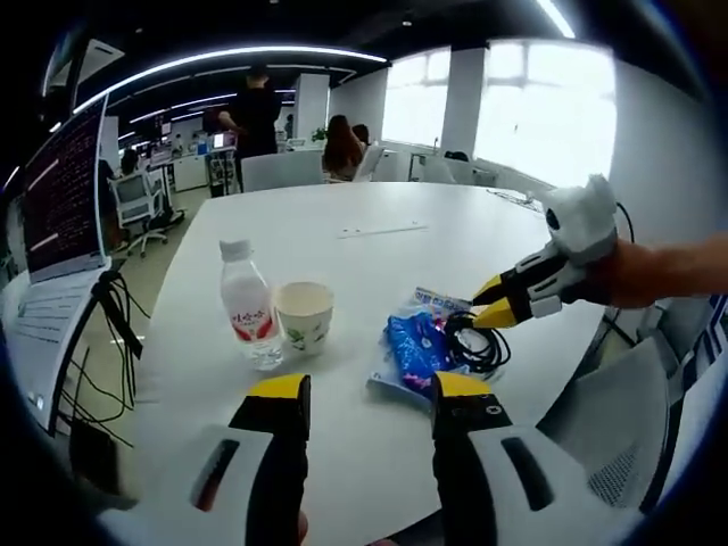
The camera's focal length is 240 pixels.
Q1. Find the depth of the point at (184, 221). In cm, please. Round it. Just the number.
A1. 261

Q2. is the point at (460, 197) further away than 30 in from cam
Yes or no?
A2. Yes

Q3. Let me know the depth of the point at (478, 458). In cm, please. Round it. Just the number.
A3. 5

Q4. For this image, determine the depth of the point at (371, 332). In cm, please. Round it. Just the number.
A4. 35

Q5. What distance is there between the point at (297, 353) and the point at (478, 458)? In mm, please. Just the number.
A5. 289

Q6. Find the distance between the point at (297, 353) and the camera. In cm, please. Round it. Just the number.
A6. 30

